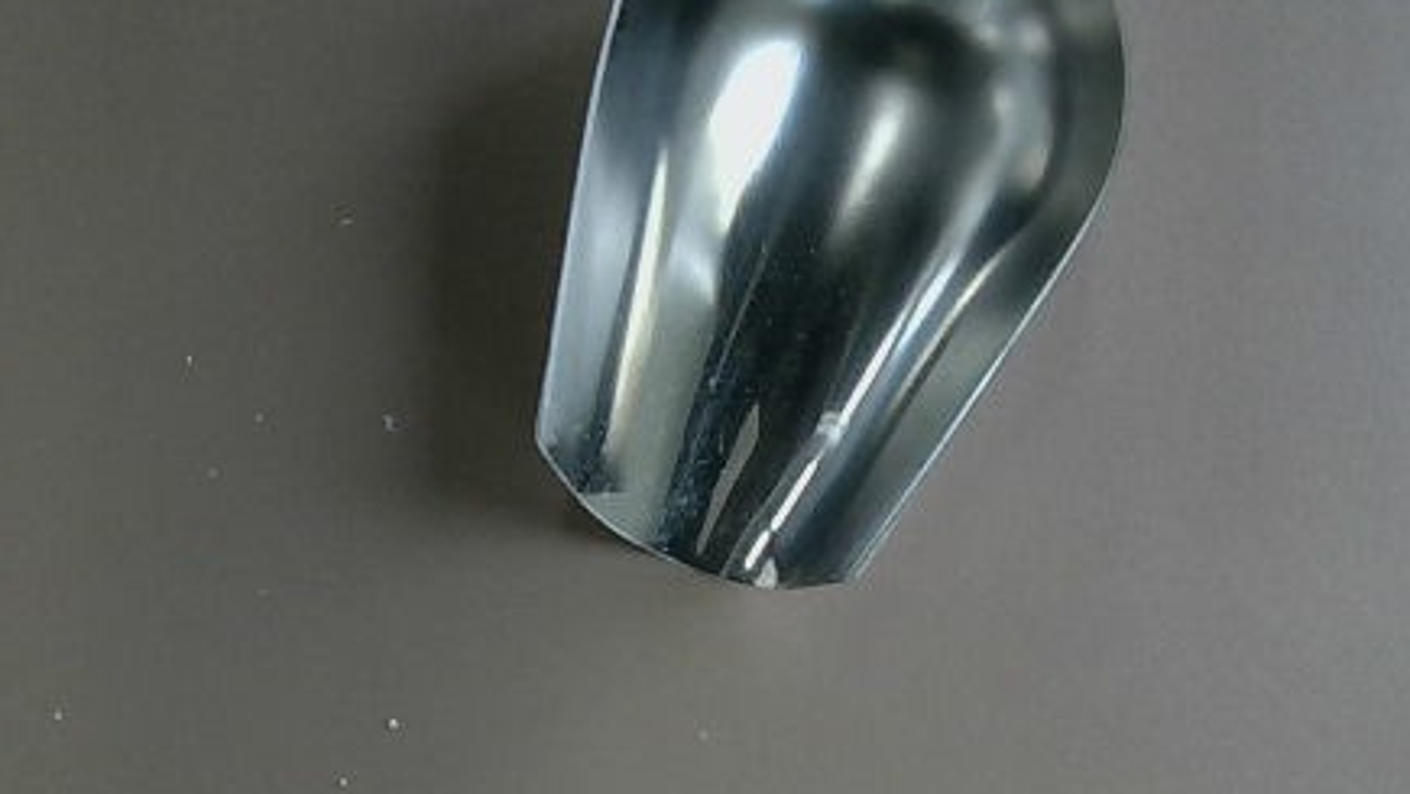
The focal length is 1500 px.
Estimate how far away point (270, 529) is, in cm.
31.8
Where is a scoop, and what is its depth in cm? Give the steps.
Pixel: (834, 196)
Opposite edges: (581, 135), (1086, 218)
Span in the image = √((1086 − 581)² + (218 − 135)²) = 512 px
Real span ≈ 9.7 cm
Distance from the camera = focal length × real span / span in the image = 1500 × 9.7 / 512 = 28.4 cm
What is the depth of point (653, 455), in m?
0.304
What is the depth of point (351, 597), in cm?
31.9
